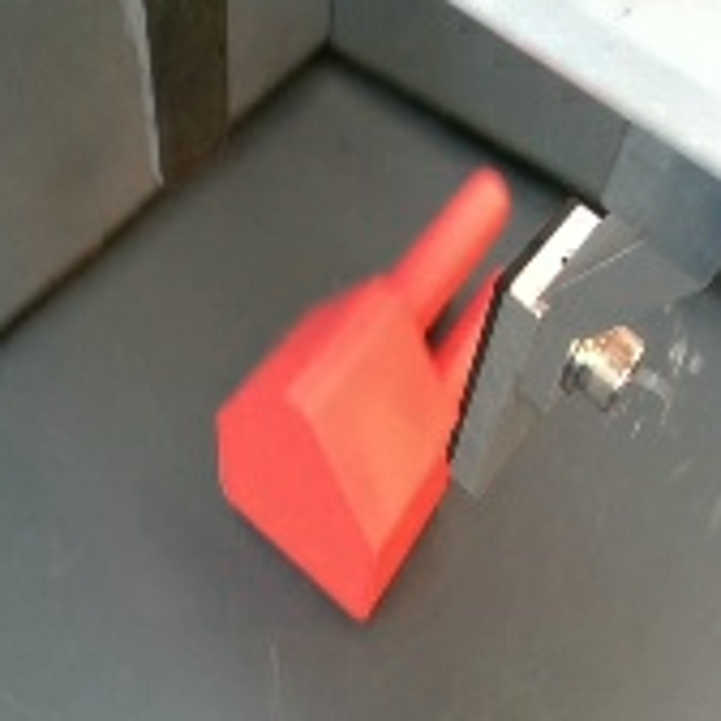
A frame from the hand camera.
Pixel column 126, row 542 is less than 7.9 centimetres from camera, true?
nope
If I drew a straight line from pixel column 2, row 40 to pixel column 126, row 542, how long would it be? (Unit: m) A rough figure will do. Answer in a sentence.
As the crow flies, pixel column 2, row 40 to pixel column 126, row 542 is 0.14 metres.
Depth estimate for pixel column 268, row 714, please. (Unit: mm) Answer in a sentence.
Along the camera's viewing axis, pixel column 268, row 714 is 170 millimetres out.
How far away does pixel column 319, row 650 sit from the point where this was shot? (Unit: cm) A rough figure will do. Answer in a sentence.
In camera coordinates, pixel column 319, row 650 has a depth of 18 centimetres.
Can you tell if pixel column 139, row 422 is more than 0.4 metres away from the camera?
nope
